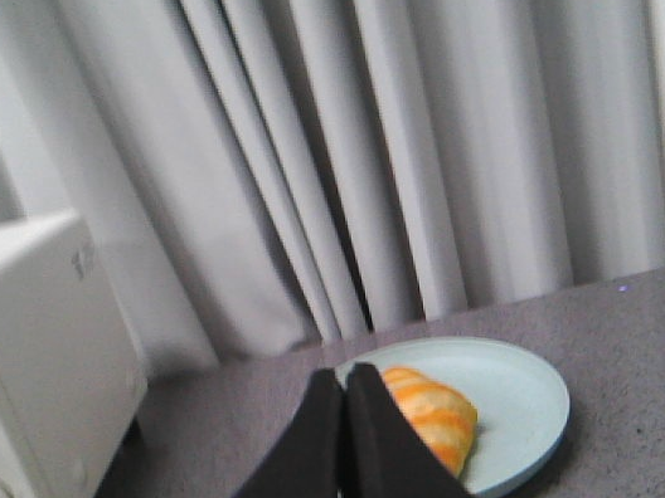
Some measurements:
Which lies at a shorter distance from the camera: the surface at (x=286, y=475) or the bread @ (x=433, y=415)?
surface at (x=286, y=475)
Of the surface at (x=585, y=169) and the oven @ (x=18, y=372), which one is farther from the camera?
surface at (x=585, y=169)
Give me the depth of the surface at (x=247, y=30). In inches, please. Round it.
23
